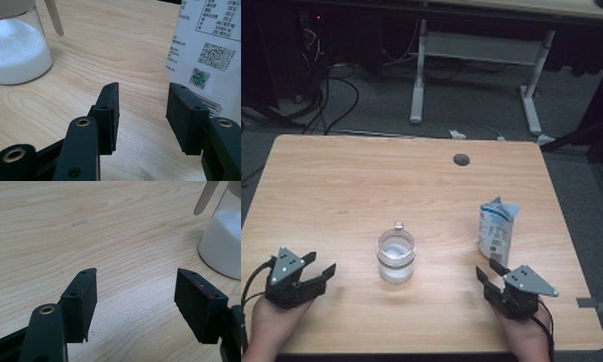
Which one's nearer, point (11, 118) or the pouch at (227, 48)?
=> pouch at (227, 48)
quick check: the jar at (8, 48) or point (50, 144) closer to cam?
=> point (50, 144)
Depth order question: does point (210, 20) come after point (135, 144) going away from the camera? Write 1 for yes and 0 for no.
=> 0
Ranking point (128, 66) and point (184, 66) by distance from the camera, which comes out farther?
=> point (128, 66)
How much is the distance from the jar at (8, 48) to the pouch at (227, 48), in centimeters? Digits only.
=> 19.9
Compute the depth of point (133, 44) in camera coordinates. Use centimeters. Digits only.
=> 27.5
